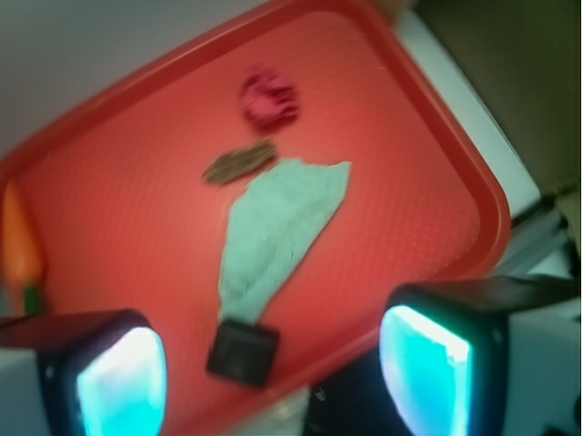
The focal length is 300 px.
What is the depth value of the point at (426, 272)?
[A] 161 millimeters
[B] 245 millimeters
-> [B] 245 millimeters
Of the point at (495, 104) and the point at (234, 380), is the latter farther from the camera?
[A] No
[B] Yes
-> [A] No
Can you tell how far the point at (362, 335) is from the camera?
[A] 148 millimeters
[B] 95 millimeters
[C] 231 millimeters
[D] 61 millimeters
-> [C] 231 millimeters
The point at (234, 380) is how far from the point at (102, 190)?
[A] 435 millimeters
[B] 198 millimeters
-> [B] 198 millimeters
How far does the point at (286, 171) lie from the point of view of this shot?
[A] 257 millimeters
[B] 138 millimeters
-> [A] 257 millimeters
How far does the point at (102, 190) lie from the point of view of this shot?
[A] 264 millimeters
[B] 81 millimeters
[C] 147 millimeters
-> [A] 264 millimeters
